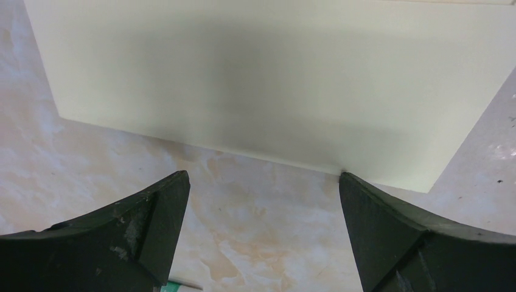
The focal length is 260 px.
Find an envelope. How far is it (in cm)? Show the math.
Position in the image: (256, 79)
Opposite edges: (53, 96), (494, 96)
Apparent span = 494 - 53 = 441 px
Physical span ~ 22.7 cm
Depth = focal length * physical span / apparent span = 260 * 22.7 / 441 = 13.4 cm
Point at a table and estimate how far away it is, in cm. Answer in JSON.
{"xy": [243, 243], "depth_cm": 19.5}
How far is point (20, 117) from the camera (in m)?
0.164
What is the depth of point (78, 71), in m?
0.140
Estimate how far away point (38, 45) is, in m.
0.136
